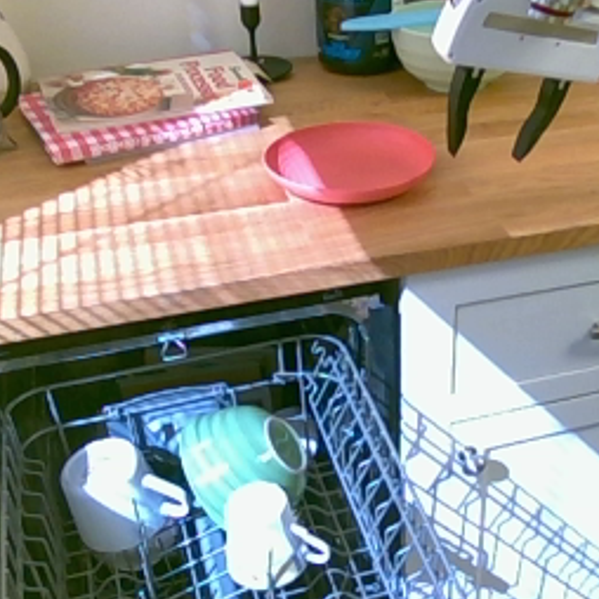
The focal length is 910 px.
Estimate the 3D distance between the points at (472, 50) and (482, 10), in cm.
3.7
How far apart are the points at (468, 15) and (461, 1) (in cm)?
1.4
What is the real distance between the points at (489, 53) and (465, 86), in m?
0.039
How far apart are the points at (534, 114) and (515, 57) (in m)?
0.086
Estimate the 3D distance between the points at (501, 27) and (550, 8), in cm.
4.9
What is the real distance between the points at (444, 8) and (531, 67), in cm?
10.9
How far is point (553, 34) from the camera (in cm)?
89.5
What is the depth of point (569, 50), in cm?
91.3
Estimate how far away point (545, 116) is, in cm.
96.6
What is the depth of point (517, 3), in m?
0.854
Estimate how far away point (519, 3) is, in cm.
85.5
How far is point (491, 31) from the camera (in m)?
0.863
